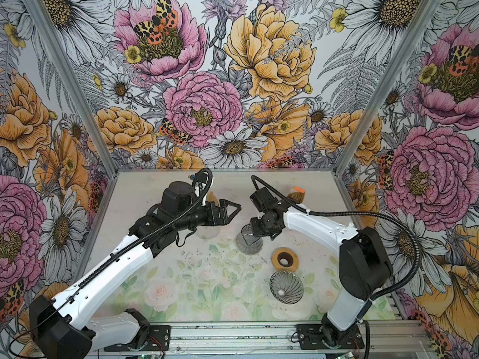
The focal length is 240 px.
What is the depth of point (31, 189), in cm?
72.5
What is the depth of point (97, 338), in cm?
47.9
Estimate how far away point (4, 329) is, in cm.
63.5
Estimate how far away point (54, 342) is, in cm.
38.0
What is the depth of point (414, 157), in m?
0.816
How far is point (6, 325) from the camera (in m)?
0.633
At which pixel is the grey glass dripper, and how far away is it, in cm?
(286, 286), 82.9 cm
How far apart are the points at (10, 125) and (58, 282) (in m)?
0.544
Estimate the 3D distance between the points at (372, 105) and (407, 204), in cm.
42.8
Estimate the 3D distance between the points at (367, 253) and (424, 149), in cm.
49.8
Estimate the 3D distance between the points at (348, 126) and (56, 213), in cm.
126.5
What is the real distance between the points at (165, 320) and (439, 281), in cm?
86.7
